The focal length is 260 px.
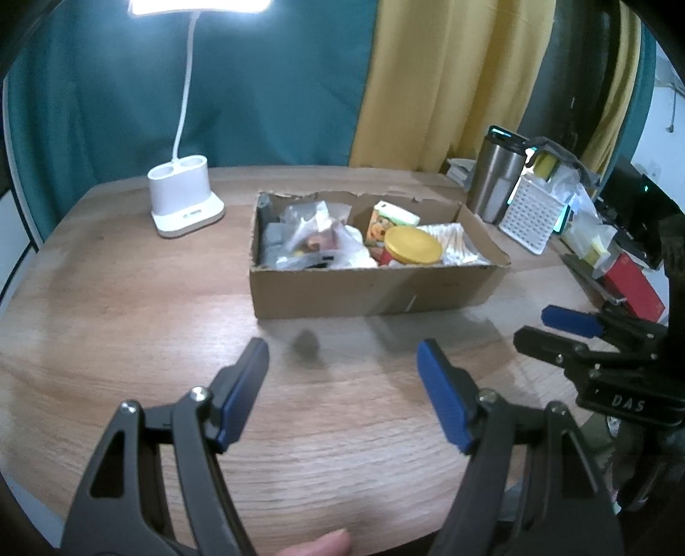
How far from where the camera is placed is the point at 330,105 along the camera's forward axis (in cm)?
41.6

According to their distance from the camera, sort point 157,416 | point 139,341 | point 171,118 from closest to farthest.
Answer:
point 157,416 < point 139,341 < point 171,118

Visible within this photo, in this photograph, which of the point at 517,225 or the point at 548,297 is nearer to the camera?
the point at 548,297

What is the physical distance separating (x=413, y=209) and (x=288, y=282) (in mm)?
191

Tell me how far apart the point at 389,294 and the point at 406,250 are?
42 millimetres

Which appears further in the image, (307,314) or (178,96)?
(178,96)

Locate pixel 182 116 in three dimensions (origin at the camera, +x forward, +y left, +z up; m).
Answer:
(0.250, 0.212, 0.215)

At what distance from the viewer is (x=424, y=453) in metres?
0.161

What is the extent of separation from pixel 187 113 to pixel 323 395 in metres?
0.504

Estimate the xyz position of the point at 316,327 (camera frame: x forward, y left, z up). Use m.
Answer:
(0.234, 0.023, -0.044)

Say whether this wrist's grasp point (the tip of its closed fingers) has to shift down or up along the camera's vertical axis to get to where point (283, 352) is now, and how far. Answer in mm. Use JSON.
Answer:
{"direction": "down", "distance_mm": 27}

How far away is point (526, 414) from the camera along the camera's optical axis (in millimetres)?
64

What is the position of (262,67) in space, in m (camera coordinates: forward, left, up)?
(0.325, 0.137, 0.362)

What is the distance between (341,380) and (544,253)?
0.458m

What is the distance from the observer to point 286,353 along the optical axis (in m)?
0.211

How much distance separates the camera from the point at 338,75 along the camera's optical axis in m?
0.369

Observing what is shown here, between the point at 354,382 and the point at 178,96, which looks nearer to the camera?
the point at 354,382

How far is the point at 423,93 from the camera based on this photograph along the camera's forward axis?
406 mm

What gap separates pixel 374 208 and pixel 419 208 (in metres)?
0.074

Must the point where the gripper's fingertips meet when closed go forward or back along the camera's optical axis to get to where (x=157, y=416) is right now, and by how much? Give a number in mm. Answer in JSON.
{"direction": "back", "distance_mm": 68}

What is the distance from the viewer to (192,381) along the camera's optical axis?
0.576 feet

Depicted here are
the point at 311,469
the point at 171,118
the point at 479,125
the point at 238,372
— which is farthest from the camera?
the point at 479,125

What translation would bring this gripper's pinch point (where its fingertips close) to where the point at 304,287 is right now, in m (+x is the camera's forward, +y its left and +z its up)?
(0.068, 0.029, 0.029)

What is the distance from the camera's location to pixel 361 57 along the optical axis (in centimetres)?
34.8

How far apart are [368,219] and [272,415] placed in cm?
23.3

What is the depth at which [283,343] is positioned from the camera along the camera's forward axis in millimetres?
218

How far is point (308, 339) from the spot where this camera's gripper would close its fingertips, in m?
0.100
